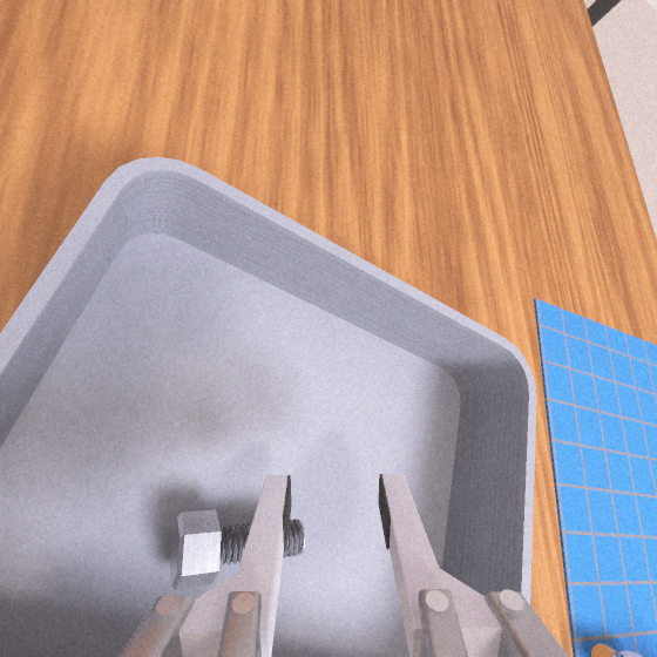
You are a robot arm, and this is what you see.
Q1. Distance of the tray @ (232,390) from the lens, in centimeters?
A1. Approximately 16cm

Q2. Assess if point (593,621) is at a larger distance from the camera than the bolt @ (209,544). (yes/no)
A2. Yes

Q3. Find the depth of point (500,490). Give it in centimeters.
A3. Approximately 17cm

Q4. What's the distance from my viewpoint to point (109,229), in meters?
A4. Approximately 0.13m

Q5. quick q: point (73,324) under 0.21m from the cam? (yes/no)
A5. Yes

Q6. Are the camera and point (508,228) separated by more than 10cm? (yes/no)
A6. Yes

